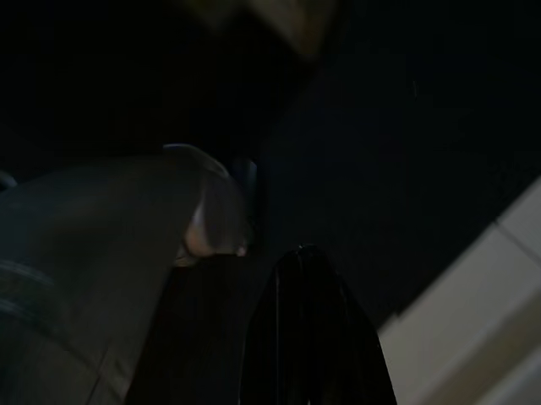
Can you measure the spot at pixel <485, 233> to the spot at pixel <447, 268> (centimetres)? 9.2
Can you measure the spot at pixel <338, 276> to the spot at pixel <415, 303> (centimetres)? 65.4
Can you measure the spot at pixel <272, 279> to the spot at pixel <424, 292> (centimetres)? 65.5
How far does the camera sit from the spot at pixel <272, 279> (centimetres)? 8.6
Depth reading at the spot at pixel <415, 303> (centimetres)? 65.7
